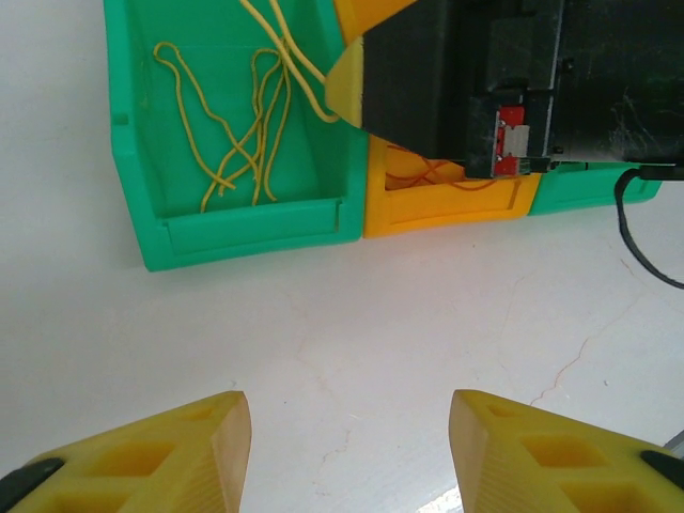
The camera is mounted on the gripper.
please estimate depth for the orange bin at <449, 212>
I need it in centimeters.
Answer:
~26.3 cm
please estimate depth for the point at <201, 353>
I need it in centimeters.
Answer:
~23.7 cm
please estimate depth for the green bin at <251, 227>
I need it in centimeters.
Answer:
~22.6 cm
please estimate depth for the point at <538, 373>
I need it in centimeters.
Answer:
~28.4 cm
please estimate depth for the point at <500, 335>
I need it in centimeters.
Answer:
~28.6 cm
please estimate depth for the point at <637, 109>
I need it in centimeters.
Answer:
~12.2 cm
